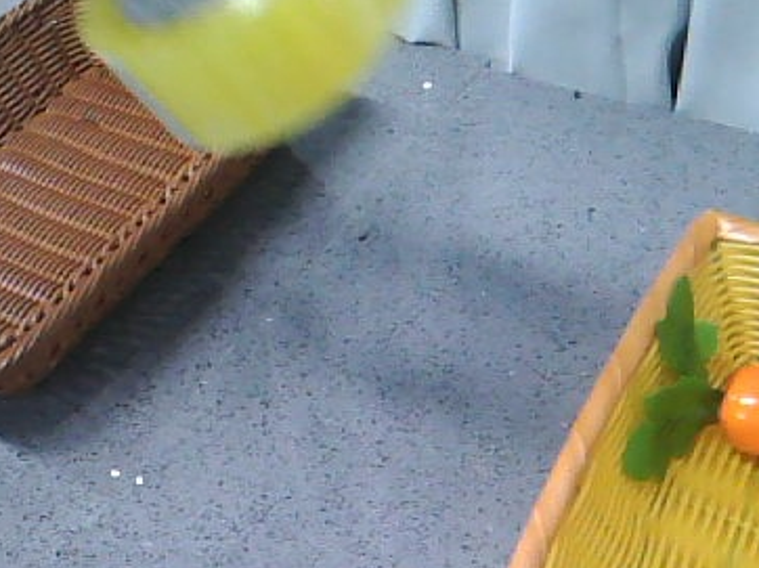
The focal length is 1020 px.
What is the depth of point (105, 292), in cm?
57.1
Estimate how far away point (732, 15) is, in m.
0.585
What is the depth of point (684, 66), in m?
0.627
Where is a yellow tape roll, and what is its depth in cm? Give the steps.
Pixel: (246, 68)
Opposite edges: (109, 62), (398, 10)
Size in the image = sqrt((398 - 109)^2 + (62 - 10)^2) = 294 px
True size: about 9.2 cm
Depth = focal length * true size / size in the image = 1020 * 9.2 / 294 = 31.9 cm
